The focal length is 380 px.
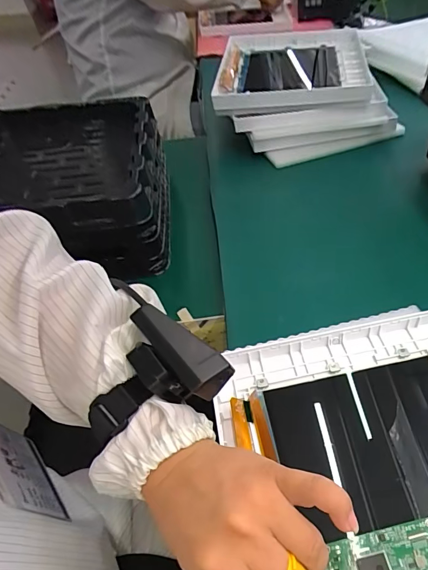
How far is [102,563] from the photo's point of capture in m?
0.30

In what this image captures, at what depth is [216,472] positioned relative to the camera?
19.4 centimetres

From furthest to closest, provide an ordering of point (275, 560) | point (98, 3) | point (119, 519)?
point (98, 3) > point (119, 519) > point (275, 560)

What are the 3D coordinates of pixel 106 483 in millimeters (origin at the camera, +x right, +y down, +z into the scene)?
(-70, 130, 235)

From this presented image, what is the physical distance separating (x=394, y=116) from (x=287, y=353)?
1.948ft

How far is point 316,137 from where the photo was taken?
0.77 metres

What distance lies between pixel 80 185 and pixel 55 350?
1.234 feet

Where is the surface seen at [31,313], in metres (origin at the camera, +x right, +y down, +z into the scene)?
(-0.109, 0.026, 0.268)

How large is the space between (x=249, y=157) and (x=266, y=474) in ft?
2.33

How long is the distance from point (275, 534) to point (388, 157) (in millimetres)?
722

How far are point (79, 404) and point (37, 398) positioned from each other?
3.3 cm

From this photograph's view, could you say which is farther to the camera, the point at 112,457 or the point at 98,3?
the point at 98,3

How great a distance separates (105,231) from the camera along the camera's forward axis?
1.753 ft

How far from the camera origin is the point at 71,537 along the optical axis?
0.28 m

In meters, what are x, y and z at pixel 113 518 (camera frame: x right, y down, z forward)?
(-0.121, 0.276, 0.414)

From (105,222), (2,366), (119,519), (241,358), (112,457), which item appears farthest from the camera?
(105,222)

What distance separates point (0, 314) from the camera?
0.28 metres

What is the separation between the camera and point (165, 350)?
0.25 meters

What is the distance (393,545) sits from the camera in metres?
0.20

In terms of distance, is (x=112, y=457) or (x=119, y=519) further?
(x=119, y=519)

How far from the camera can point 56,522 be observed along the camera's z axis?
11.11 inches

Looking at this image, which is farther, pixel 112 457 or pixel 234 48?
pixel 234 48

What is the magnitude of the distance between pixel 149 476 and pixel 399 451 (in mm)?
1074
